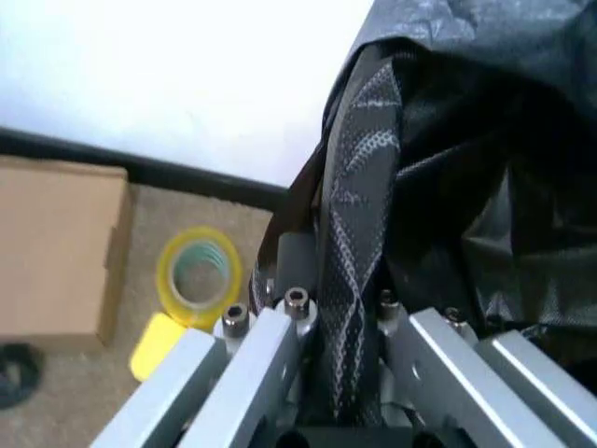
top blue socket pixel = No top blue socket visible.
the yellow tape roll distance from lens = 46.7 cm.
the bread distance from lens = Not in view.
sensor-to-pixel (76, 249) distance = 40.0 cm.
